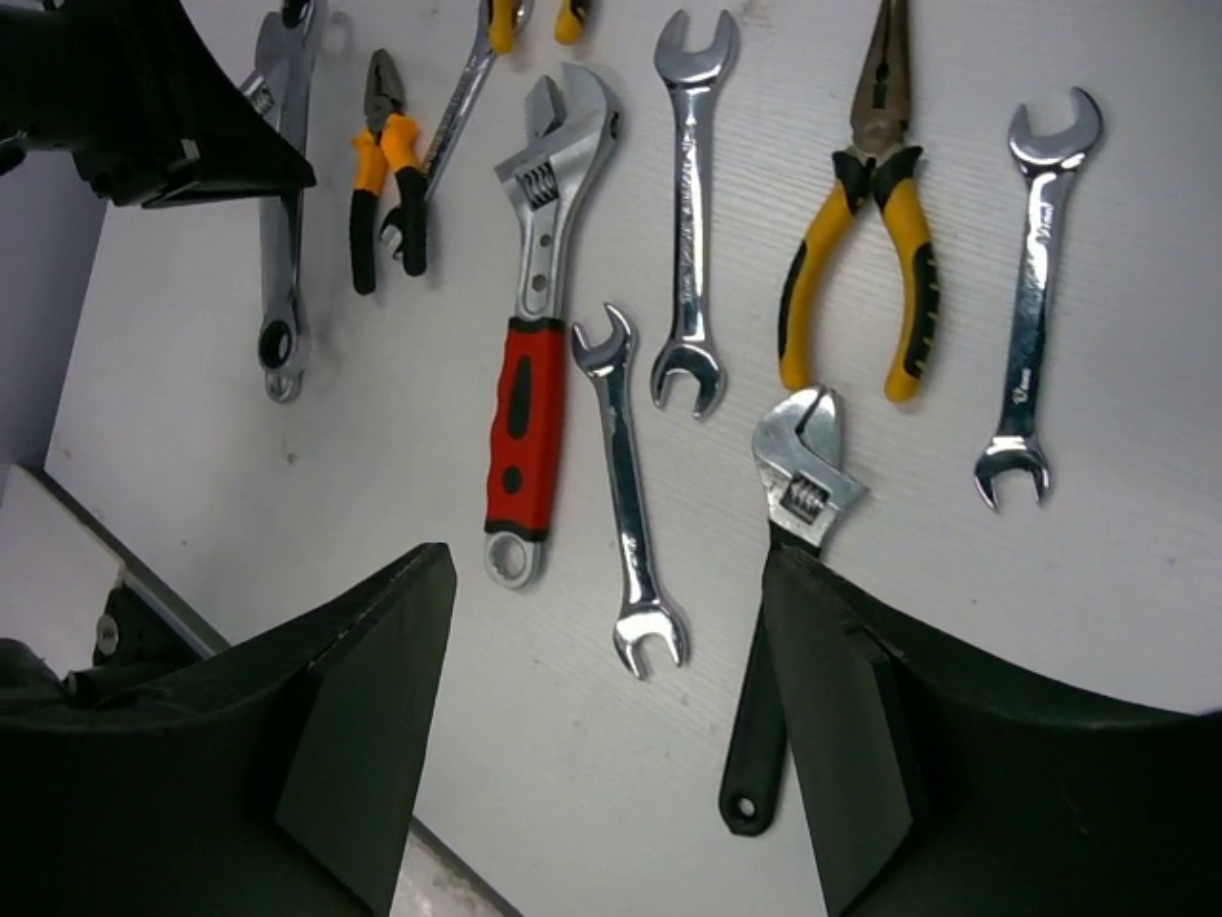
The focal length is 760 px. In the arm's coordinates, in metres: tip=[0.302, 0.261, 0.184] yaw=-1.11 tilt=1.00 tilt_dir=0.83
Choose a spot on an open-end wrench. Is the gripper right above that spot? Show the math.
Open-end wrench: pixel (1051, 161)
Spot straight below the gripper: (821, 525)
Offset right in the picture ≈ 0.084 m
Offset up in the picture ≈ 0.130 m
Picture right, in the arm's axes = (cos(yaw), sin(yaw)) = (cos(-1.11), sin(-1.11)) = (0.445, -0.896)
Picture up, in the arm's axes = (-sin(yaw), cos(yaw)) = (0.896, 0.445)
Move = offset right * picture right + offset up * picture up = 0.084 * (0.445, -0.896) + 0.130 * (0.896, 0.445) = (0.154, -0.017) m
Target = tip + move = (0.302, 0.261) + (0.154, -0.017) = (0.456, 0.244) m
Length of the move = sqrt(0.154^2 + (-0.017)^2) = 0.155 m
Lined up (within 0.02 m)? 0.155 >= 0.02, so no
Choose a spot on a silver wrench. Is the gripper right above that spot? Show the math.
Silver wrench: pixel (646, 612)
Spot straight below the gripper: (821, 525)
Offset right in the picture ≈ -0.080 m
Offset up in the picture ≈ -0.040 m
Picture right, in the arm's axes = (cos(yaw), sin(yaw)) = (cos(-1.11), sin(-1.11)) = (0.445, -0.896)
Picture up, in the arm's axes = (-sin(yaw), cos(yaw)) = (0.896, 0.445)
Move = offset right * picture right + offset up * picture up = -0.080 * (0.445, -0.896) + (-0.040) * (0.896, 0.445) = (-0.071, 0.054) m
Target = tip + move = (0.302, 0.261) + (-0.071, 0.054) = (0.231, 0.315) m
Length of the move = sqrt((-0.071)^2 + 0.054^2) = 0.089 m
Lined up (within 0.02 m)? 0.089 >= 0.02, so no
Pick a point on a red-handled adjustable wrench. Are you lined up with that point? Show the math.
Red-handled adjustable wrench: pixel (548, 176)
Spot straight below the gripper: (821, 525)
Offset right in the picture ≈ -0.124 m
Offset up in the picture ≈ 0.166 m
Picture right, in the arm's axes = (cos(yaw), sin(yaw)) = (cos(-1.11), sin(-1.11)) = (0.445, -0.896)
Picture up, in the arm's axes = (-sin(yaw), cos(yaw)) = (0.896, 0.445)
Move = offset right * picture right + offset up * picture up = -0.124 * (0.445, -0.896) + 0.166 * (0.896, 0.445) = (0.094, 0.185) m
Target = tip + move = (0.302, 0.261) + (0.094, 0.185) = (0.396, 0.446) m
Length of the move = sqrt(0.094^2 + 0.185^2) = 0.208 m
Lined up (within 0.02 m)? 0.208 >= 0.02, so no
